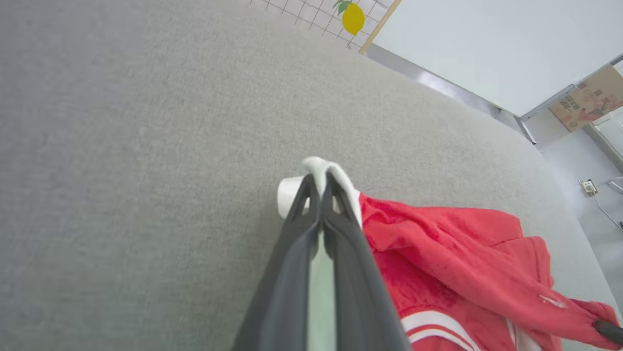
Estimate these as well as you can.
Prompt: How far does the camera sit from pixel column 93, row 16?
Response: I'd say 20.4 centimeters.

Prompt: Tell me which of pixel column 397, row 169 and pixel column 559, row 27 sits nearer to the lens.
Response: Pixel column 397, row 169 is closest.

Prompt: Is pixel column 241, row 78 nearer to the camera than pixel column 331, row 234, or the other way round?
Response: Pixel column 331, row 234 is closest.

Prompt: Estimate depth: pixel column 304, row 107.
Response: That's 26.1 centimeters.

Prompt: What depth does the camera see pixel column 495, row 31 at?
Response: Roughly 101.8 centimeters from the viewpoint.

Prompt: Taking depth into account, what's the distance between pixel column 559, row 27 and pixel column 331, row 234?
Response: I get 151.6 centimeters.

